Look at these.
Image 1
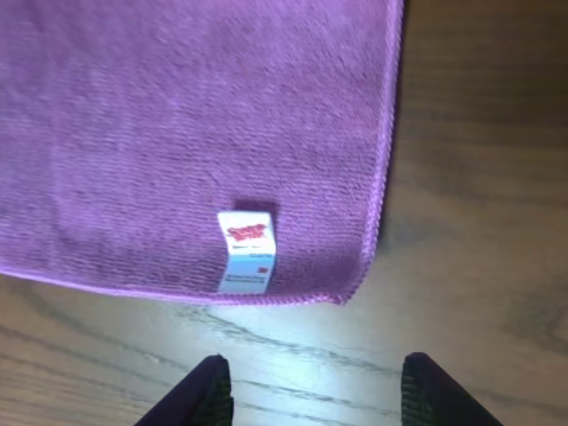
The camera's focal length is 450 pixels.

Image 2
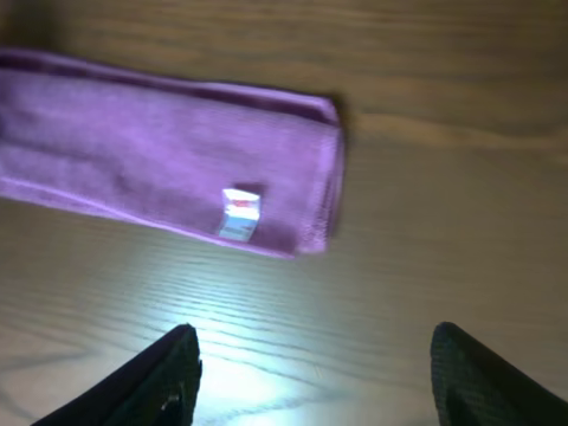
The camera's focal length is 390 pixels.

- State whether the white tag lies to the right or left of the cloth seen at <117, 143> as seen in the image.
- Right
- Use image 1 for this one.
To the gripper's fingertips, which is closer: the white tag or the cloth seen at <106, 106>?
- The white tag
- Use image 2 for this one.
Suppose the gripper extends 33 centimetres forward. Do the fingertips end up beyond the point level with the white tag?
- Yes
